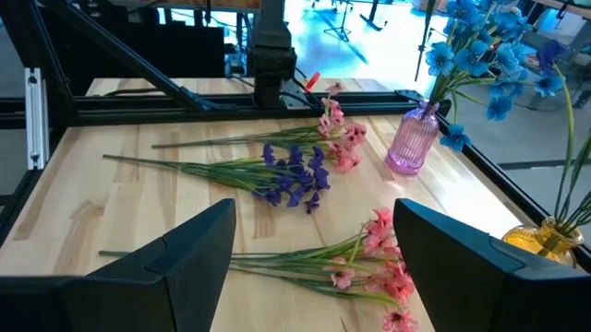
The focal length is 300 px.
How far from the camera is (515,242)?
320mm

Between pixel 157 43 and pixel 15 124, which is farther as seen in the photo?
pixel 157 43

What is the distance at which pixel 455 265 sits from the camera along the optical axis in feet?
0.244

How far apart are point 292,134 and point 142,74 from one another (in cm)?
27.4

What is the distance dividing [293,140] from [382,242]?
0.862 feet

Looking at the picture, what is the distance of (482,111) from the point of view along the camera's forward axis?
2593 mm

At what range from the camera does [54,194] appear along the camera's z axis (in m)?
0.406

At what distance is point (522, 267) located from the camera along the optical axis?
0.060 m

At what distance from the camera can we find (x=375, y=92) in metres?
0.717

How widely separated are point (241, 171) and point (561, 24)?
11.460ft

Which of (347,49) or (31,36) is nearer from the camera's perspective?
(31,36)

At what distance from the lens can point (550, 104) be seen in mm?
2776

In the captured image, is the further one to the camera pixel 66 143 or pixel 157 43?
pixel 157 43

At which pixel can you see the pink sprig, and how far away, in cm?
[379,254], 35.9 cm

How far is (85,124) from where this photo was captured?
1.721 ft

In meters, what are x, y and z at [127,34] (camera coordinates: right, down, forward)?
(-0.737, -0.570, 1.318)

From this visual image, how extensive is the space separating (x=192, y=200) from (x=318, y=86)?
43.3 centimetres

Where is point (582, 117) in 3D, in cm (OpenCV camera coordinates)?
(260.7, -40.7, 267.6)
